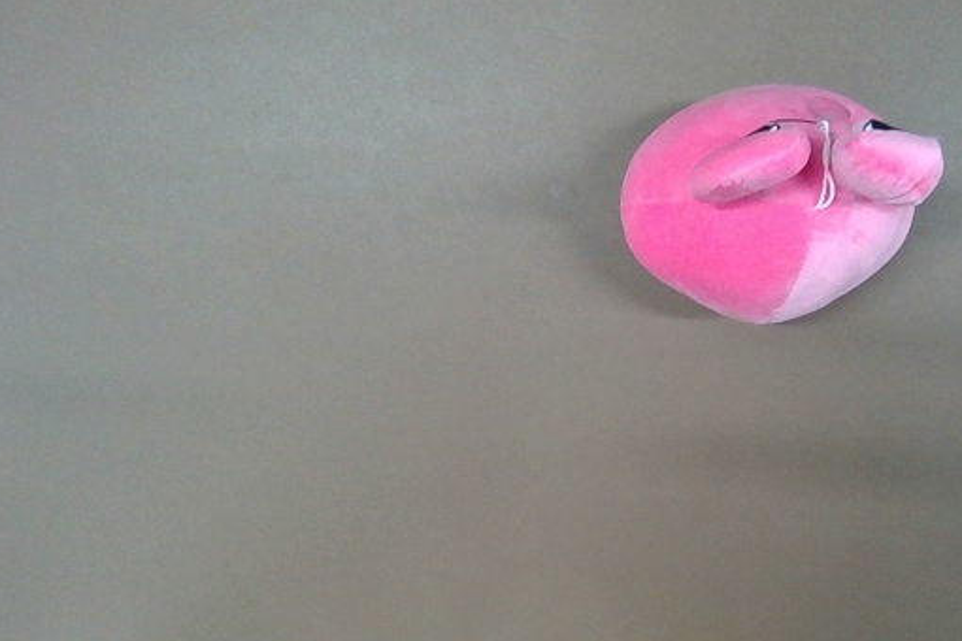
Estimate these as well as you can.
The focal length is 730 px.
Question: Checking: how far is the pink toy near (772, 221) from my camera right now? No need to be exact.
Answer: About 16in

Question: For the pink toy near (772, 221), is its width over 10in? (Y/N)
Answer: N

